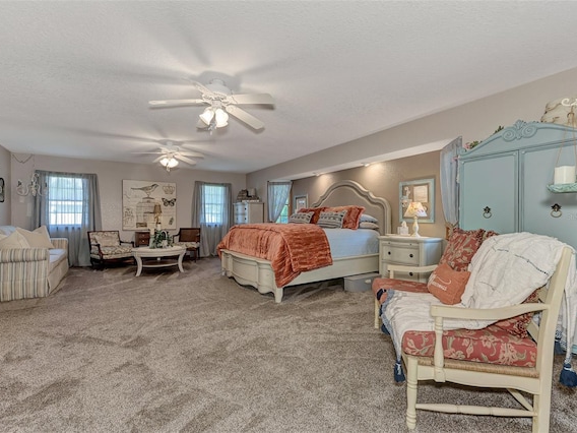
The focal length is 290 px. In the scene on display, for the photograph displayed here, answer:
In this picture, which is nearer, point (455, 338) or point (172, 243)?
point (455, 338)

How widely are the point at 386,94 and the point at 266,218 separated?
5035mm

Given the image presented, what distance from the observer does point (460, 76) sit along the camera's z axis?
277 centimetres

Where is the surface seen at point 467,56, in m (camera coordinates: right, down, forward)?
(1.47, -1.31, 2.42)

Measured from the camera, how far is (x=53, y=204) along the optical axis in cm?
607

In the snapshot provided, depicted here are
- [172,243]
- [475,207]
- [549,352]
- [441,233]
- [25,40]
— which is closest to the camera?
[549,352]

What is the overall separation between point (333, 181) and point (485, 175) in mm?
3544

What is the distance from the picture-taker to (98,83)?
9.01 ft

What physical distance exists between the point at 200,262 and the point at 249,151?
9.53ft

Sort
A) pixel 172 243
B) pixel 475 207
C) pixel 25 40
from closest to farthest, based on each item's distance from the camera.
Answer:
pixel 25 40
pixel 475 207
pixel 172 243

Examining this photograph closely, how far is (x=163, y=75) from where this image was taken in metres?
2.60

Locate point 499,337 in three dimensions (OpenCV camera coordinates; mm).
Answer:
(1100, 637, 1547)

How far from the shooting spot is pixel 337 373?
2.06m

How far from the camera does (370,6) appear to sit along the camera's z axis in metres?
1.81

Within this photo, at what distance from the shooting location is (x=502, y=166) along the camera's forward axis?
102 inches

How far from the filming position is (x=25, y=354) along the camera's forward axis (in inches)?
87.1

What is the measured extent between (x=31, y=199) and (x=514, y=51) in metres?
8.10

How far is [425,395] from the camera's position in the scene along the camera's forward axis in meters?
1.85

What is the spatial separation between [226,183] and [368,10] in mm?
6791

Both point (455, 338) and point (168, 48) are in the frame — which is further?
point (168, 48)

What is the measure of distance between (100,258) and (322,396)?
5.51m

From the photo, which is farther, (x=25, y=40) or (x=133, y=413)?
(x=25, y=40)

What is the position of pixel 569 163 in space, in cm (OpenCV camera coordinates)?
(210, -40, 224)
